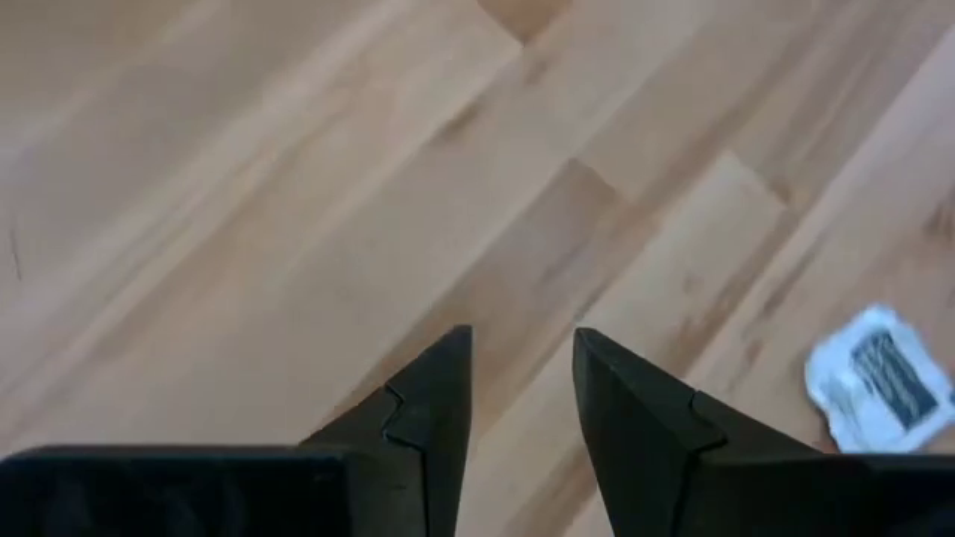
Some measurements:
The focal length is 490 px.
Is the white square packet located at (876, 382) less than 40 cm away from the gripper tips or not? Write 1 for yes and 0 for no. 1
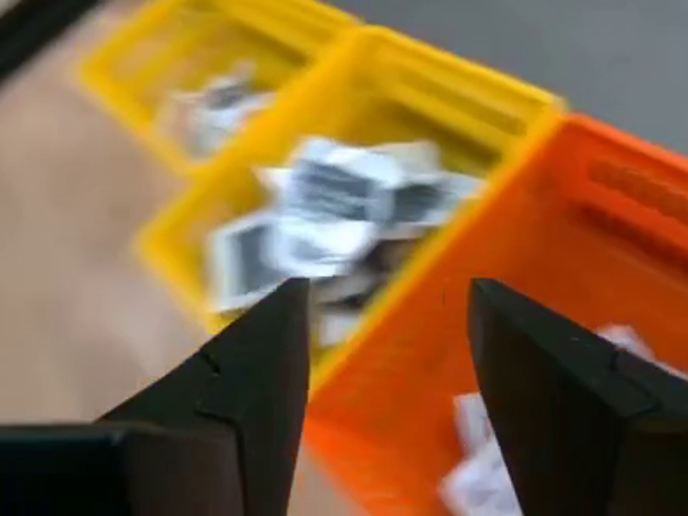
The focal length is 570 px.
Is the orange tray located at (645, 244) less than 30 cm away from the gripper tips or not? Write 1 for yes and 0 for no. 1
